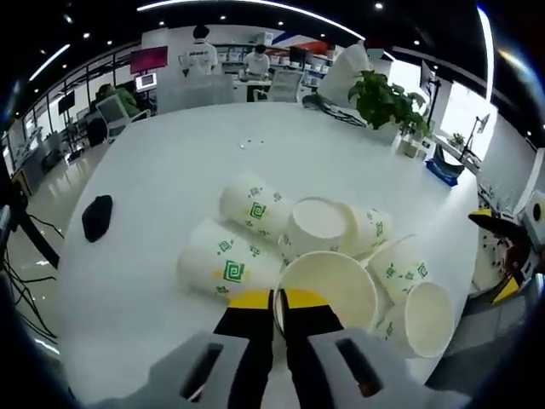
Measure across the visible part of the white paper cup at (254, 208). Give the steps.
Actual size ~ 5.6 cm
Edge pixels: (245, 226), (267, 184)
Size in pixels = sqrt((267 - 245)**2 + (226 - 184)**2) = 47 px
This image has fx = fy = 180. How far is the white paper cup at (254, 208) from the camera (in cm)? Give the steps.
Distance = focal length * actual size / size in pixels = 180 * 5.6 / 47 = 21.4 cm
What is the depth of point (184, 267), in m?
0.134
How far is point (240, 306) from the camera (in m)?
0.084
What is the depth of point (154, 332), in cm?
12.0
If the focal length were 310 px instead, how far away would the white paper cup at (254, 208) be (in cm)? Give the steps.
Distance = focal length * actual size / size in pixels = 310 * 5.6 / 47 = 36.9 cm
